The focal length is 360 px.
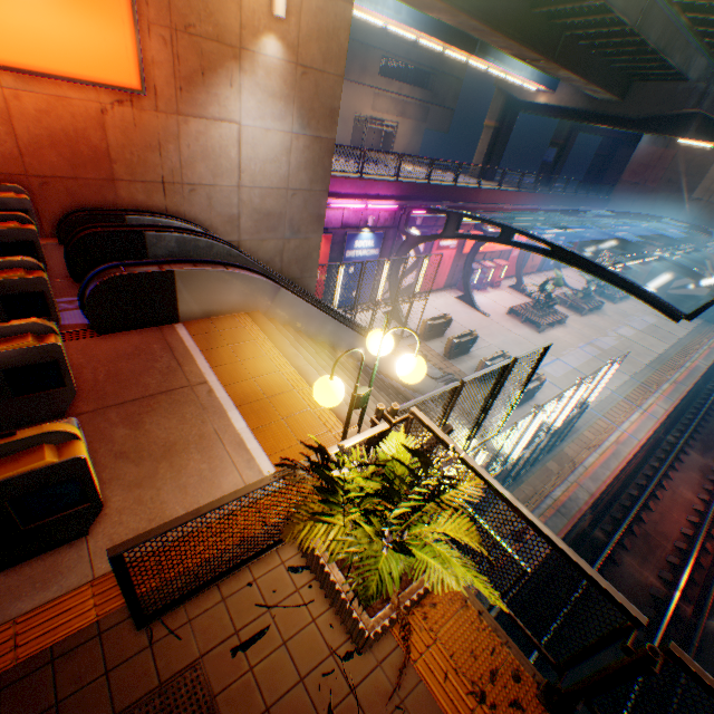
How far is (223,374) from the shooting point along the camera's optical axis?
556cm

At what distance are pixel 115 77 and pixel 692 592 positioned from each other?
21.9 metres

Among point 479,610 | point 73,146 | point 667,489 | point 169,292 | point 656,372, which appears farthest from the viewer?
point 656,372

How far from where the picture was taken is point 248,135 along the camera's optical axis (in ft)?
30.9

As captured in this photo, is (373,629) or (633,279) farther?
(633,279)

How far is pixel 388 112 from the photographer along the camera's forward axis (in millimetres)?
39281

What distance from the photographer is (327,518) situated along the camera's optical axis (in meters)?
2.80

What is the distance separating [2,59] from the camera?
6270mm

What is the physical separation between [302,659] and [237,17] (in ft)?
37.7

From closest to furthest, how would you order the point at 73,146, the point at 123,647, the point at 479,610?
1. the point at 123,647
2. the point at 479,610
3. the point at 73,146

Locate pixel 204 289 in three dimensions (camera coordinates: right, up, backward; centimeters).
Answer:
(-273, 121, -639)

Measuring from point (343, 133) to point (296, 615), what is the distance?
42.5m

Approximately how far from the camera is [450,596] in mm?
3549

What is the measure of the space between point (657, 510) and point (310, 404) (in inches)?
682

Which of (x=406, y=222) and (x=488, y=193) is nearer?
(x=406, y=222)

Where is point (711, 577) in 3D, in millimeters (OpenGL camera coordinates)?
(12898, -8023, -13000)

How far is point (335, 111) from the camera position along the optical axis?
10.4 meters

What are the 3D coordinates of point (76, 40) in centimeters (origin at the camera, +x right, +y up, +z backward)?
(-523, 589, -665)

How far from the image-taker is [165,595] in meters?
2.86

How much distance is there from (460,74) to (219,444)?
2065 inches

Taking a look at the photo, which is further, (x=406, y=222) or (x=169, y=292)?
(x=406, y=222)

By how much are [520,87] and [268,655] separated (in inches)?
1621

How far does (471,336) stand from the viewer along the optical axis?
19.2m
